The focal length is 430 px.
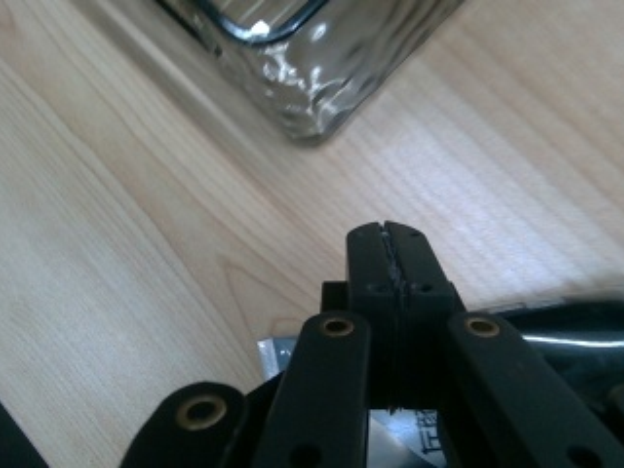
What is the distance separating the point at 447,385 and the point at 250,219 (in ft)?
0.37

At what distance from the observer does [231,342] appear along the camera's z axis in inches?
6.43

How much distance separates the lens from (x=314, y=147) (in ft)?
0.55

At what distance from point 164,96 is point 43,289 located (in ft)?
0.30

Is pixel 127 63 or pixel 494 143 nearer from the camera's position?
pixel 494 143

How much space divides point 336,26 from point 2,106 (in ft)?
0.51

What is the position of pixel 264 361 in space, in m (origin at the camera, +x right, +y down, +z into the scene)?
(-0.018, 0.048, 0.161)

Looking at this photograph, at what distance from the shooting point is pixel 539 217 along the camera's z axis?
0.497ft

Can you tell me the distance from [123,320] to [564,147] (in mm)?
182

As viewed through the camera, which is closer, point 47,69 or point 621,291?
point 621,291

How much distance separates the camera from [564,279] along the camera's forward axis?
14.8 centimetres

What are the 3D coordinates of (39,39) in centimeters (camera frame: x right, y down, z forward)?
(-11.6, -8.3, 19.0)

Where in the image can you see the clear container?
(312, 67)

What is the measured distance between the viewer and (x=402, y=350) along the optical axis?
0.251 feet

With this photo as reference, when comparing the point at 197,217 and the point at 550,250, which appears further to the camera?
the point at 197,217

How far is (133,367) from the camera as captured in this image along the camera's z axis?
0.551 ft

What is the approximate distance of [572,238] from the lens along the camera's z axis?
149 mm

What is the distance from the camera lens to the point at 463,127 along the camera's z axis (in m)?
0.16
